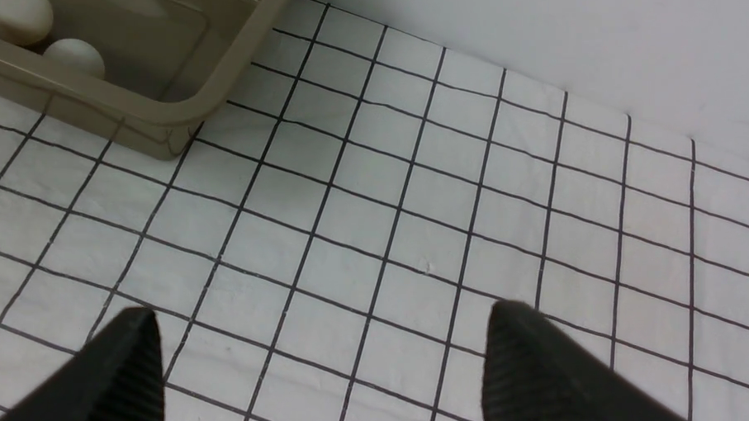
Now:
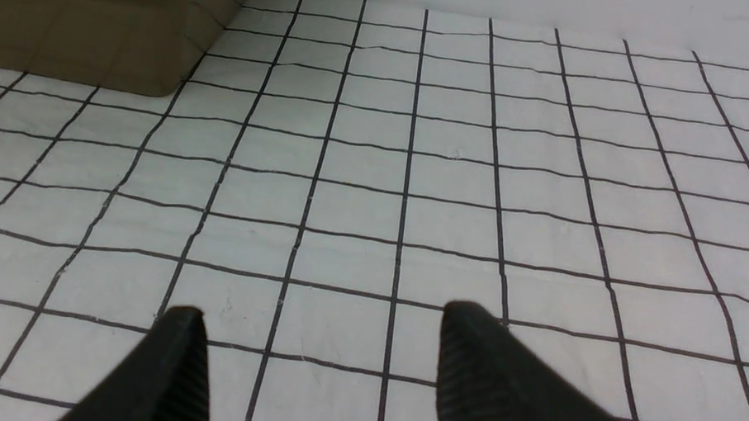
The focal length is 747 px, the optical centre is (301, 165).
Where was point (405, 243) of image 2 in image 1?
[357, 378]
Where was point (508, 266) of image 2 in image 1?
[439, 415]
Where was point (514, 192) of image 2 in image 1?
[466, 324]
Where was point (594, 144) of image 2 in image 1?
[557, 268]
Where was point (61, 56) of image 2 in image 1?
[78, 118]
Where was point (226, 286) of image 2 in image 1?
[197, 415]
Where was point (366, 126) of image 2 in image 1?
[351, 220]
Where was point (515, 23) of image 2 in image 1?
[528, 80]
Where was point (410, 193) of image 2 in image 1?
[374, 315]
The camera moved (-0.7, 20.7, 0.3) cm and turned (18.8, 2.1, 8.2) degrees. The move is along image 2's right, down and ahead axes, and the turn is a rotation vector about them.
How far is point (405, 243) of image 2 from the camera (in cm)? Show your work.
Same point in image 1: (357, 378)
Lens distortion: small
With the camera's turn undone = (357, 378) rotated by (-18.8, -2.1, -8.2) degrees = (391, 670)
Shift in y = 670 − 243 = 427 px
Pixels from centre = 670 − 165 = 505 px
Depth = (focal length × move down − pixels from centre × move ahead) / shift = (747 × 20.7 − 505 × 0.3) / 427 = (15462.9 − 151.5) / 427 = 15311.4 / 427 = 35.9 cm
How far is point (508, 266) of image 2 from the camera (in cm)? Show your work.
Same point in image 1: (439, 415)
Lens distortion: small
With the camera's turn undone = (439, 415) rotated by (-18.8, -2.1, -8.2) degrees = (493, 703)
Shift in y = 703 − 266 = 437 px
Pixels from centre = 703 − 165 = 538 px
Depth = (focal length × move down − pixels from centre × move ahead) / shift = (747 × 20.7 − 538 × 0.3) / 437 = (15462.9 − 161.4) / 437 = 15301.5 / 437 = 35.0 cm
